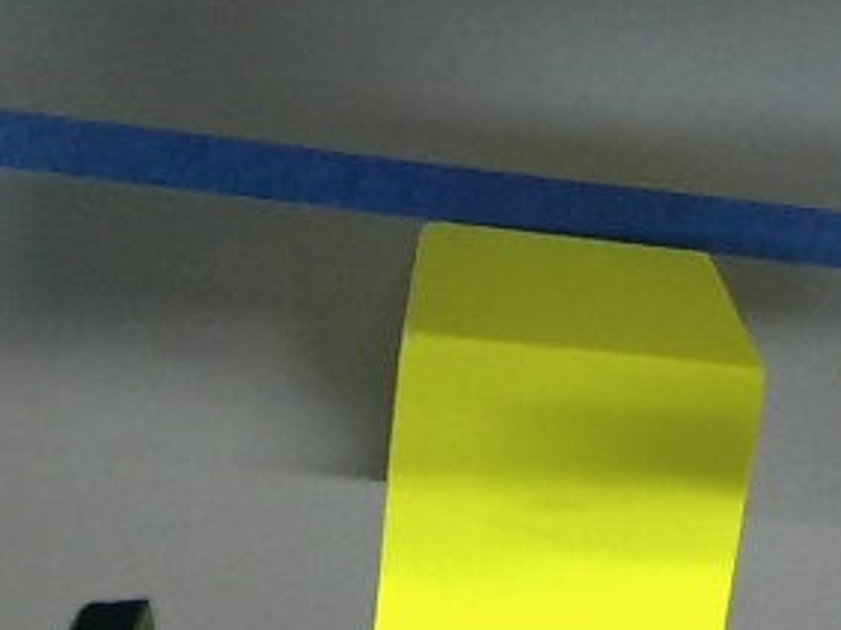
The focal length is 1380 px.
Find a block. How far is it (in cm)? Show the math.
Pixel: (580, 375)
Edges: (394, 439), (746, 475)
Span in pixels = sqrt((746 - 394)^2 + (475 - 439)^2) = 354 px
Actual span: about 4.8 cm
Depth = focal length * actual span / span in pixels = 1380 * 4.8 / 354 = 18.7 cm
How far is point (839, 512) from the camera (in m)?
0.243
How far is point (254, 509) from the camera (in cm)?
24.4
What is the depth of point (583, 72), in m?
0.227
